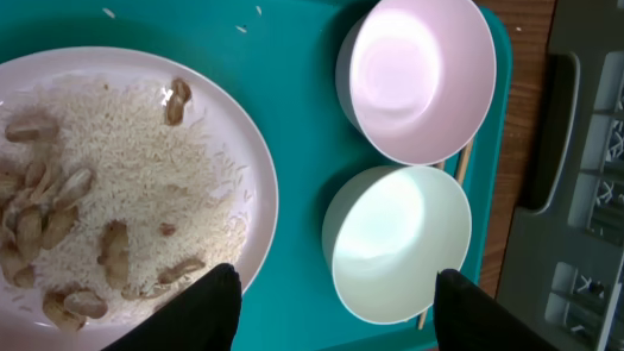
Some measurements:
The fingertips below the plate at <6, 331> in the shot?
No

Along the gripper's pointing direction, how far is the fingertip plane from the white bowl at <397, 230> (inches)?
7.5 inches

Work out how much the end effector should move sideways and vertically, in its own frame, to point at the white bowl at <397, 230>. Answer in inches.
Right: 2.0 inches; down: 5.2 inches

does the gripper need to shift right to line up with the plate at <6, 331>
No

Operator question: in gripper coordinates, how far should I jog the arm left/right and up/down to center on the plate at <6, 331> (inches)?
Left: 7.1 inches; down: 4.3 inches

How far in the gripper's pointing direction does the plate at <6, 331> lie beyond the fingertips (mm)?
71 millimeters

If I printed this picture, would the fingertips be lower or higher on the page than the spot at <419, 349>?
Higher

